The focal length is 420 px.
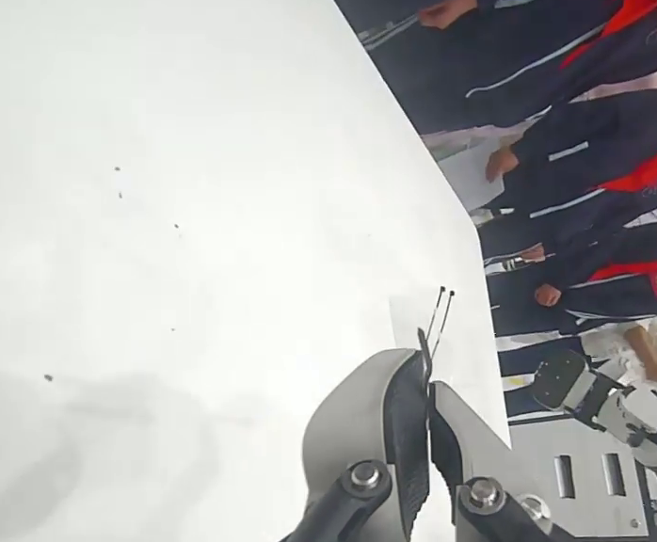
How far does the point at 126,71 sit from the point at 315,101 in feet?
0.585

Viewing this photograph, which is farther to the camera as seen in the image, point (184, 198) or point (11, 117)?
point (184, 198)

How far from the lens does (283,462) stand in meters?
0.233

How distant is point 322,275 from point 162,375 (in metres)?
0.153

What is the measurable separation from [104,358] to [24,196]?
0.058 meters

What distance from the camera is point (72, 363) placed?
0.534 ft

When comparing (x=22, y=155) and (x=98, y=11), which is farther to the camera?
(x=98, y=11)

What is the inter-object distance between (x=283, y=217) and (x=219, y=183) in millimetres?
54

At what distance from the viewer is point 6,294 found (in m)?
0.153

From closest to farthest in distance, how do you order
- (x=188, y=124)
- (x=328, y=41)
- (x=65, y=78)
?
1. (x=65, y=78)
2. (x=188, y=124)
3. (x=328, y=41)

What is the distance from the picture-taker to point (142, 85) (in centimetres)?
22.5

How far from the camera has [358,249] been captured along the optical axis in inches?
15.00

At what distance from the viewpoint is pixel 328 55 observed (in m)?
0.415

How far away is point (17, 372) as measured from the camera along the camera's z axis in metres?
0.149

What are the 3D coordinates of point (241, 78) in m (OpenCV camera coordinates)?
(-0.046, -0.109, 0.294)

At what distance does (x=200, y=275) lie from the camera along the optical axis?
22.3 cm

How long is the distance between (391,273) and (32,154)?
31.0 cm

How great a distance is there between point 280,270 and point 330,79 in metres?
0.210

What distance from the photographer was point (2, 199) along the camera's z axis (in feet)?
0.531

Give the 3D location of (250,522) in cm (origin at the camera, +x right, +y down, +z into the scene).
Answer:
(-3.9, 12.8, 20.3)

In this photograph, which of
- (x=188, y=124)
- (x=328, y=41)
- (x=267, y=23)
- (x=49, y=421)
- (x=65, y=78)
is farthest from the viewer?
(x=328, y=41)

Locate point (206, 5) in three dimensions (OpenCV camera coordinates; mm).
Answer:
(-60, -139, 282)

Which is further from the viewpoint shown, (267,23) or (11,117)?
(267,23)
